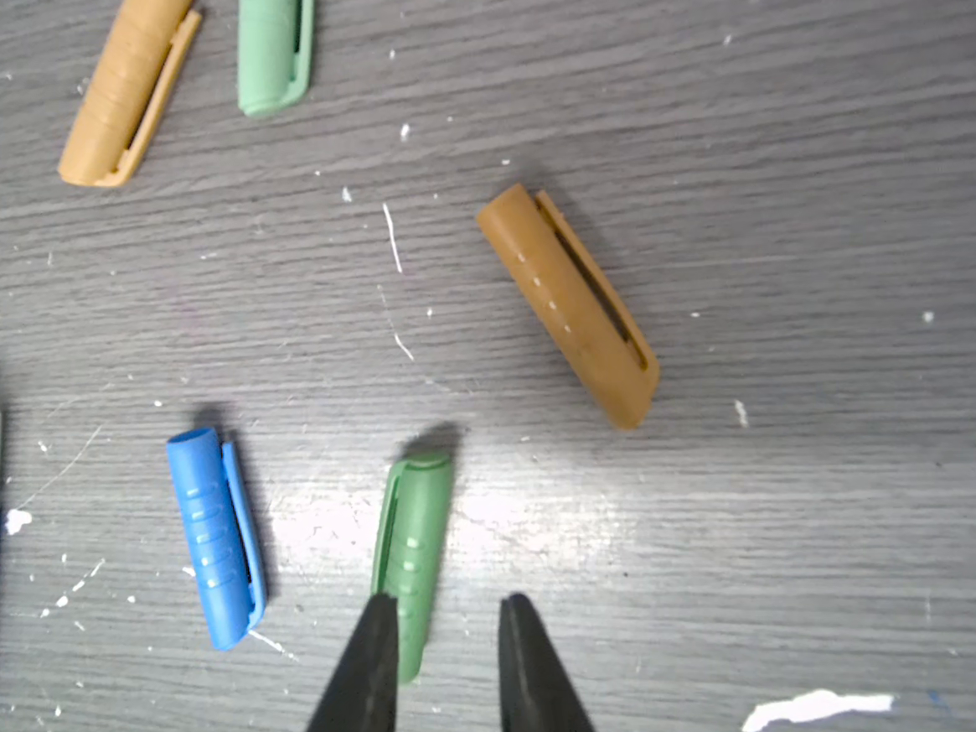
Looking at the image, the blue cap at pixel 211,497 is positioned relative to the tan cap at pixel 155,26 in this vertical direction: down.
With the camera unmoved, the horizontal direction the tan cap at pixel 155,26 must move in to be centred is right.
